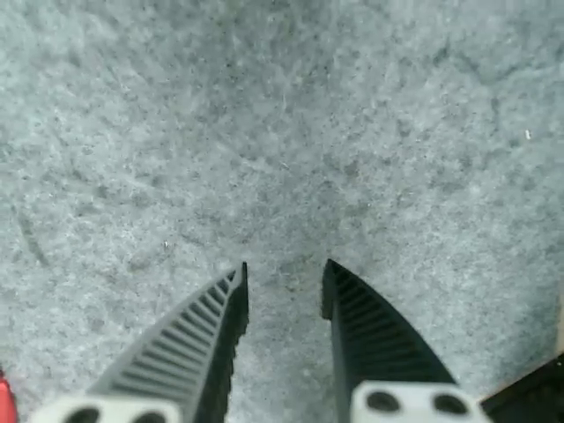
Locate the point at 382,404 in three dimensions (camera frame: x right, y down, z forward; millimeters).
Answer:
(20, 36, 74)

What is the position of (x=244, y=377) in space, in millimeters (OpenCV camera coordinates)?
(-17, 96, 230)

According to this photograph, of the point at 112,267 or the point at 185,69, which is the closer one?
the point at 185,69

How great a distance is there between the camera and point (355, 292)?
114mm

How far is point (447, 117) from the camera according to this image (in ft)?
0.486

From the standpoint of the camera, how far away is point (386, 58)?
0.442 feet

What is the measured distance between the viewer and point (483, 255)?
7.51 inches

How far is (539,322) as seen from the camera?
0.223 m

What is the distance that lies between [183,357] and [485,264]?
162 mm

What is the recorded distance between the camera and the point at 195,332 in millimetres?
97

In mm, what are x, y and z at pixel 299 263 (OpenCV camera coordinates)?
(12, 25, 192)

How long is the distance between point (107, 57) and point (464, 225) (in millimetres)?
159

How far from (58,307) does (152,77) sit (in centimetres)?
13.2

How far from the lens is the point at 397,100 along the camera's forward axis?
0.144 metres

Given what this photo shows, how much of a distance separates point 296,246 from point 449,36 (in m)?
0.103

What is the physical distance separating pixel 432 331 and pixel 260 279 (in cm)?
10.3

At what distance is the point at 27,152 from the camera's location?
156 mm

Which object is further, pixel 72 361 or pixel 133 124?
pixel 72 361

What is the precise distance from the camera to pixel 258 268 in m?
0.193

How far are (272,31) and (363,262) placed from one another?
0.112m
